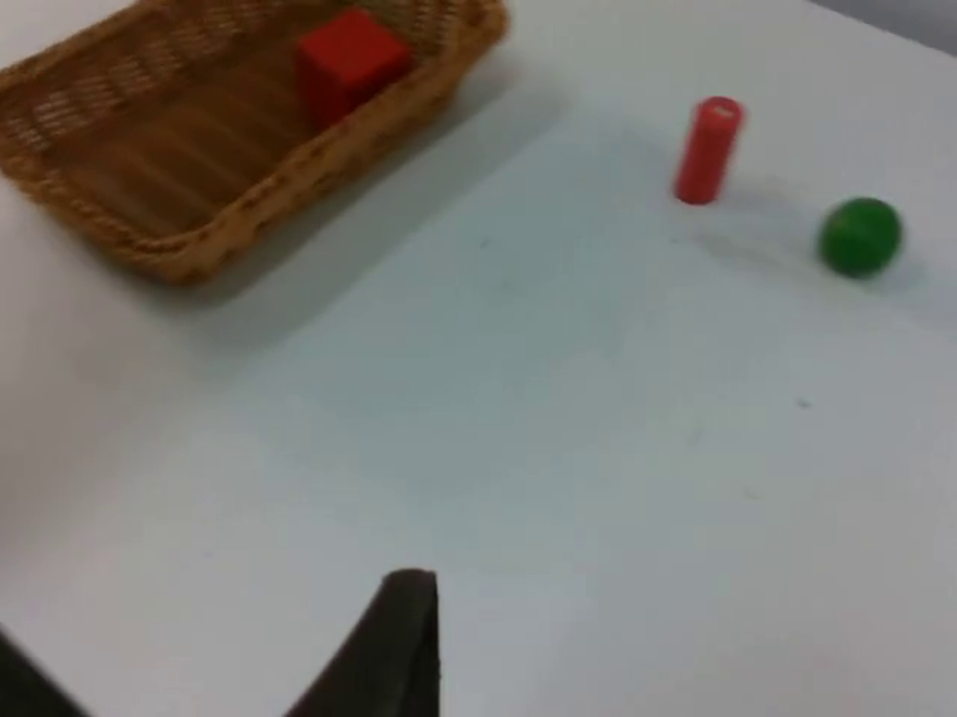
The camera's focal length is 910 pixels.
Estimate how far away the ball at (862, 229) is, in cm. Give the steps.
Actual span ≈ 4.4 cm
Opposite edges: (847, 277), (873, 199)
Span in the image = √((873 - 847)² + (277 - 199)²) = 82 px
Distance = focal length × actual span / span in the image = 910 × 4.4 / 82 = 48.8 cm
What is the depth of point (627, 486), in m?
0.44
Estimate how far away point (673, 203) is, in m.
0.56
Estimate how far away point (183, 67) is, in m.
0.59
